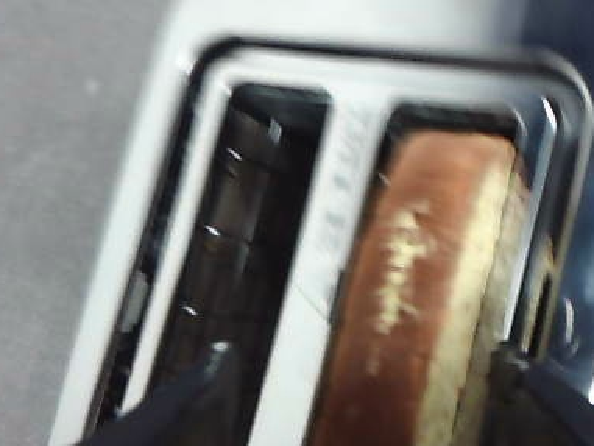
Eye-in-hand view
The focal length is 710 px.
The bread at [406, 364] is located 1.1 cm from the end effector's fingertips.
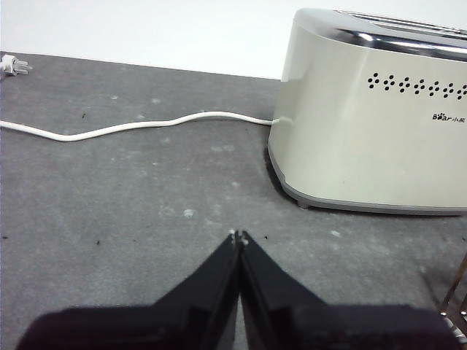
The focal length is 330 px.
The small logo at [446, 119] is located 25.5 cm from the end effector's fingertips.
